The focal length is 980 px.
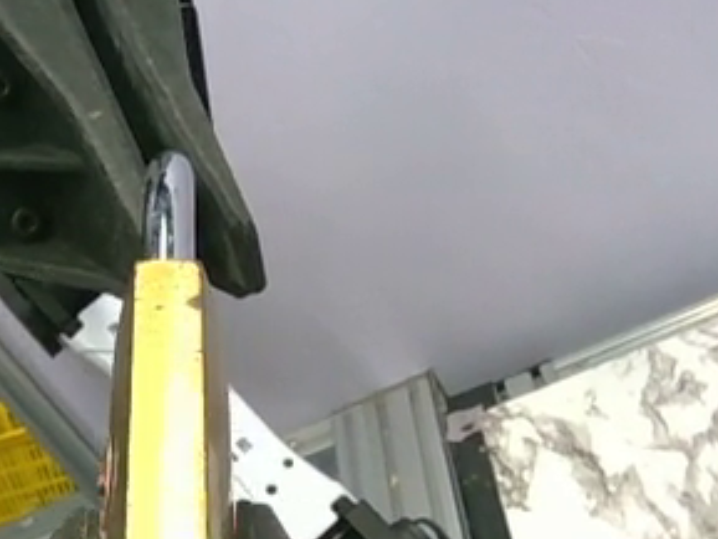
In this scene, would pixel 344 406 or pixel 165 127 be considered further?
pixel 344 406

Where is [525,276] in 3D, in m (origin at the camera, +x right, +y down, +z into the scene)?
(0.128, 0.008, 0.796)

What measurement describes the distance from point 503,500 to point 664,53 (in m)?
0.32

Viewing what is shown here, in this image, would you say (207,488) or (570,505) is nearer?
(207,488)

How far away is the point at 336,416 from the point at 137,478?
75.9cm

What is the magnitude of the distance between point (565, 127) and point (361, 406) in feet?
0.93

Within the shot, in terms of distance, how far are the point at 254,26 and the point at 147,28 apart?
19.80 inches

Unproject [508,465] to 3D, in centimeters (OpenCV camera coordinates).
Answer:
(10.7, 14.4, 71.9)

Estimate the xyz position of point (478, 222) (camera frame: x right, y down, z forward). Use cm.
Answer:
(8.8, -3.3, 76.8)

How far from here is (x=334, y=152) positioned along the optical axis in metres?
0.73

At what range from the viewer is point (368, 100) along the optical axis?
27.98 inches

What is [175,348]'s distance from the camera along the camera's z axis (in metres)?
0.11

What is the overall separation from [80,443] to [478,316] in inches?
13.81

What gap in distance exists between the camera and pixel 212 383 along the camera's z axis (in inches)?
4.51

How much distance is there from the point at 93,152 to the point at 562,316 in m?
0.68

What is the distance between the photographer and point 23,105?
0.21 m

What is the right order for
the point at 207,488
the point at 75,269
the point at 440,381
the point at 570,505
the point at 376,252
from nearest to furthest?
1. the point at 207,488
2. the point at 75,269
3. the point at 570,505
4. the point at 376,252
5. the point at 440,381

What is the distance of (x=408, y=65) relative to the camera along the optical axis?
0.70m

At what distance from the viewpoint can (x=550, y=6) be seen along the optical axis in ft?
2.25

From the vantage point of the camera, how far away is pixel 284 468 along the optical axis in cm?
53.1

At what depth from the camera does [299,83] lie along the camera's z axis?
2.295ft

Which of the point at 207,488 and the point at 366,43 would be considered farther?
the point at 366,43

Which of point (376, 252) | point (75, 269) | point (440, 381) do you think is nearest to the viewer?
point (75, 269)
